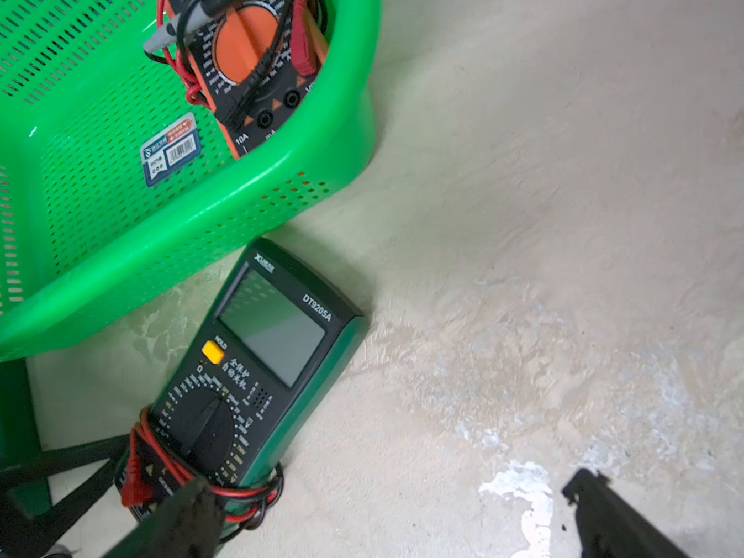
[request] From the wrist camera's point of view, how high or low is the orange-cased multimeter located at (228, 47) relative to the gripper's aim?
[A] up: 4.3 inches [B] down: 4.3 inches
[reply] [A]
[request] Closer to the TCP: the green-edged multimeter located at (283, 330) or the green basket located at (29, 241)?
[A] the green basket [B] the green-edged multimeter
[reply] [B]
[request] What is the depth gap between the gripper fingertips and the orange-cased multimeter located at (228, 47), along the approach direction only?
[A] 7.5 inches [B] 1.1 inches [C] 4.0 inches [D] 2.1 inches
[reply] [A]
[request] State the lateral offset of the orange-cased multimeter located at (228, 47) with respect to the gripper tips.
[A] left: 3.9 inches [B] right: 3.9 inches
[reply] [A]
